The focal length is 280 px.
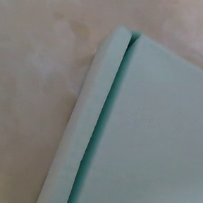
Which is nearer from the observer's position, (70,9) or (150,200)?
(150,200)

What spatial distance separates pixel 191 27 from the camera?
0.530ft

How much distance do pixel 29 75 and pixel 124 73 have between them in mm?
50

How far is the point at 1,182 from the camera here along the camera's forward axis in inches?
4.96

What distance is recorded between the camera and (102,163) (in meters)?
0.097

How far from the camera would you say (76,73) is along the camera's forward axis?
139 mm

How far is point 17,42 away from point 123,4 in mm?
57

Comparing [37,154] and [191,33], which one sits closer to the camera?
[37,154]

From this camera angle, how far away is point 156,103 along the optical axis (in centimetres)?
10.4

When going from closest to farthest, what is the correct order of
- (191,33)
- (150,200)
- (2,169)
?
(150,200)
(2,169)
(191,33)

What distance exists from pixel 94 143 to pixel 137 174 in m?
0.020

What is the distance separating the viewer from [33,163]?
13.1 centimetres

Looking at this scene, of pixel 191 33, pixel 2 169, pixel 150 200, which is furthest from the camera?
pixel 191 33

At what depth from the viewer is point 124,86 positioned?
0.334ft

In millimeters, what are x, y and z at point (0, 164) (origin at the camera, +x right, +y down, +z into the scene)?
(-44, 28, 127)

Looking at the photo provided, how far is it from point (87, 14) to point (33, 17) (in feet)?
0.083

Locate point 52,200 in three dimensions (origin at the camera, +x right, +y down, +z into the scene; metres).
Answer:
(-0.017, 0.034, 0.094)

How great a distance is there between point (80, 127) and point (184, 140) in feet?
0.135

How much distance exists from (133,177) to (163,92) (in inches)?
1.35

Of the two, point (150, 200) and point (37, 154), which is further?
point (37, 154)

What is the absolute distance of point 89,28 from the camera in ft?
0.469

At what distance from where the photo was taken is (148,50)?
0.106 metres

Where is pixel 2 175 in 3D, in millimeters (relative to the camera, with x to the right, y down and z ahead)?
(-43, 33, 126)
